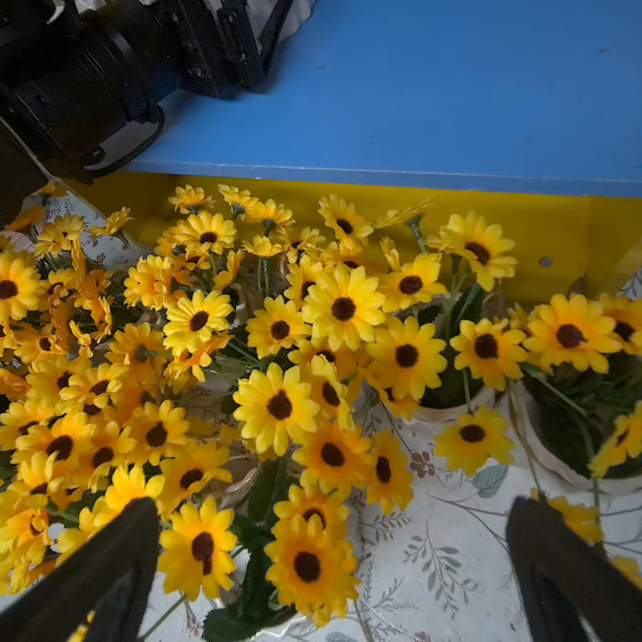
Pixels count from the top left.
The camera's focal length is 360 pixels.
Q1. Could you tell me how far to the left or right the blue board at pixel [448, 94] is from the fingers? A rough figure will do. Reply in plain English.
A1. In the left-right direction, the blue board is displaced from the claw by 3 inches right.

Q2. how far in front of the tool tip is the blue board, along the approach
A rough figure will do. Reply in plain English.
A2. The axial distance from the jaws to the blue board is 8 inches.

